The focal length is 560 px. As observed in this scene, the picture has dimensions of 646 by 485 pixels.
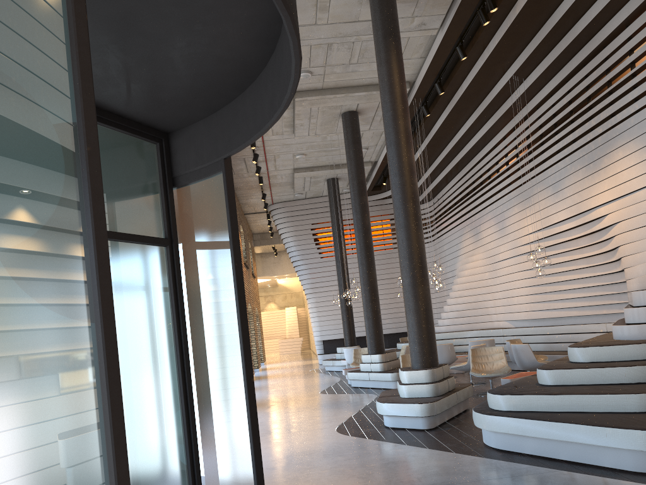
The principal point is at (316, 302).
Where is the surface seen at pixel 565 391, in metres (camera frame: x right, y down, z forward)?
(2.39, 0.85, 5.34)

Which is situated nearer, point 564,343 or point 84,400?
point 84,400

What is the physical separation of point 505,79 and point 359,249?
4291 millimetres

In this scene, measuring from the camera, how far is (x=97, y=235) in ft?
3.14

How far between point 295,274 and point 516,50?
970 inches

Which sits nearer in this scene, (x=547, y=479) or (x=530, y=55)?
(x=547, y=479)

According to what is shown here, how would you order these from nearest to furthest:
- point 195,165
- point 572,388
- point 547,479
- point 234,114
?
point 234,114, point 195,165, point 547,479, point 572,388

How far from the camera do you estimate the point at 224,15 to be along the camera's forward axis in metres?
2.27

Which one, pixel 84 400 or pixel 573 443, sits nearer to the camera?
pixel 84 400

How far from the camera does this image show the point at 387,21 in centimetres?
767

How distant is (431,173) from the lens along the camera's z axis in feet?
54.2

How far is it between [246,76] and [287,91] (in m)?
0.50

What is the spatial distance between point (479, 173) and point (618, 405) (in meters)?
10.5

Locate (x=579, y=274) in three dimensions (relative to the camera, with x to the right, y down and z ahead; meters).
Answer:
(5.00, -0.54, 10.58)

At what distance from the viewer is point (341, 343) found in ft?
69.3

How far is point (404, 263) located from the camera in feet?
24.9

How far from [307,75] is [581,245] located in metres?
5.91

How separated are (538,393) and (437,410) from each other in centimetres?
168

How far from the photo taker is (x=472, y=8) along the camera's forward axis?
27.6ft

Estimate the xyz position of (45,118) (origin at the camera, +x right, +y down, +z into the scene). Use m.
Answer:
(-0.46, -0.31, 0.94)

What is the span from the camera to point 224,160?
322cm

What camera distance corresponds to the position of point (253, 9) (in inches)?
88.5

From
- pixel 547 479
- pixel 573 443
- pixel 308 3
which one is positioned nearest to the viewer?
pixel 547 479
